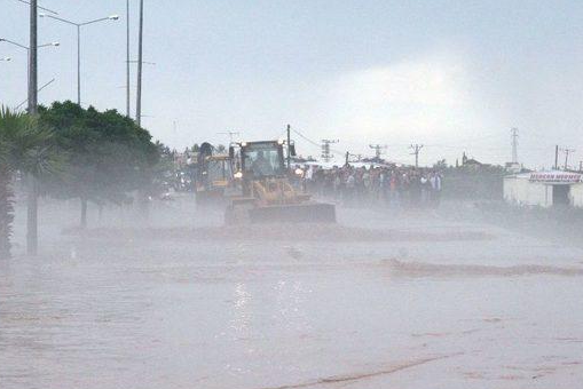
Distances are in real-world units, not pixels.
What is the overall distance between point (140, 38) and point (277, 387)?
39.6m

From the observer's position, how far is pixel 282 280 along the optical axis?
24.1 meters

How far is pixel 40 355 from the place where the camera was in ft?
47.6

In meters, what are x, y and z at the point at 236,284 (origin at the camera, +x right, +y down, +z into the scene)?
(-0.90, 1.47, 23.51)

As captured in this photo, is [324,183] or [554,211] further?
[324,183]

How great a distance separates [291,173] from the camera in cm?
4766

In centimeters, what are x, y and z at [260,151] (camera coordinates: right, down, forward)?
(-99, -138, 4595)

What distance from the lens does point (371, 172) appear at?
2548 inches

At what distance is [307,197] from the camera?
44.8 metres

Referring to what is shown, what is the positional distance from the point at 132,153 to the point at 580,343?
105ft

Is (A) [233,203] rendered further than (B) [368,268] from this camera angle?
Yes

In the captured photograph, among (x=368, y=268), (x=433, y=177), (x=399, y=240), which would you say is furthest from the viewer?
(x=433, y=177)

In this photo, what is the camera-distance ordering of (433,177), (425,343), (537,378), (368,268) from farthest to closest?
(433,177)
(368,268)
(425,343)
(537,378)

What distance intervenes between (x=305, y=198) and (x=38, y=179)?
16.3 metres

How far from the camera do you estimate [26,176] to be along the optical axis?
30.5 meters

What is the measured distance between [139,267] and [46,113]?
53.6ft

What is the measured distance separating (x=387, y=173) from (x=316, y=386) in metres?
45.9

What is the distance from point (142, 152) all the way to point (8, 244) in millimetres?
18648

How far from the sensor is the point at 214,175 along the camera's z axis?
204 ft

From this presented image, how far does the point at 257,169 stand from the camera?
4577 centimetres

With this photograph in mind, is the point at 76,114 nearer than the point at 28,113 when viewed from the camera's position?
No

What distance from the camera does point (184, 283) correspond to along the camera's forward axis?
23.9 metres

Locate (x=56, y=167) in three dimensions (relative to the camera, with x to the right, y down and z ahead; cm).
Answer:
(-470, -54, 2861)
